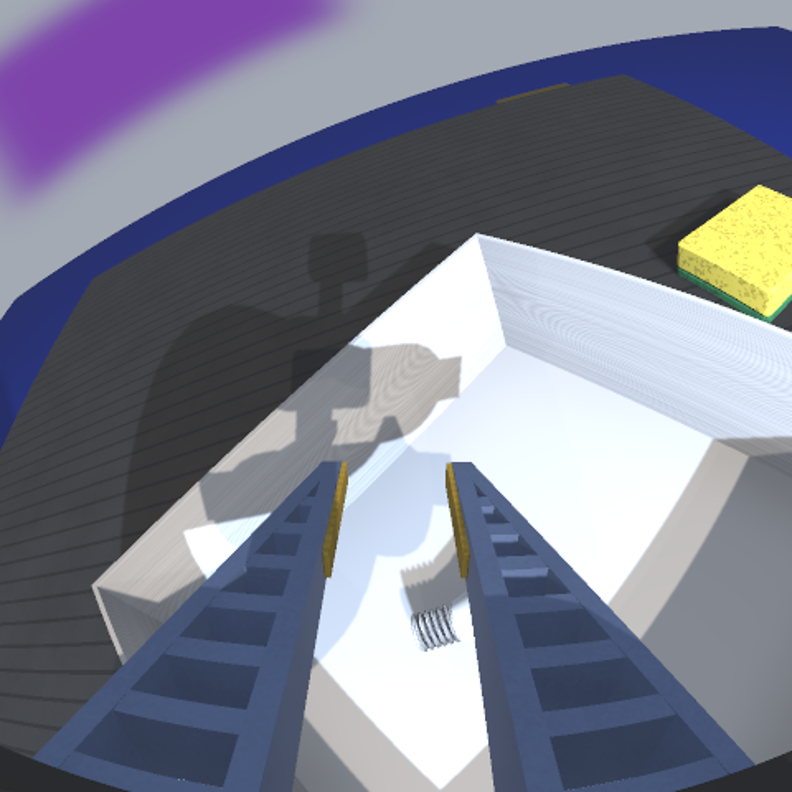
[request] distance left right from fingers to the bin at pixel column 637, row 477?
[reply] 112 mm to the right to line up with the bin at pixel column 637, row 477.
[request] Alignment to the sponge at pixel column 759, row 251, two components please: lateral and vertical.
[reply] 222 mm to the right and 58 mm up to line up with the sponge at pixel column 759, row 251.
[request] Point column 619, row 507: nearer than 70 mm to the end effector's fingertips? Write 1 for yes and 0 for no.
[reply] 0
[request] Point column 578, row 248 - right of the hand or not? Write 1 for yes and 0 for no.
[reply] 1
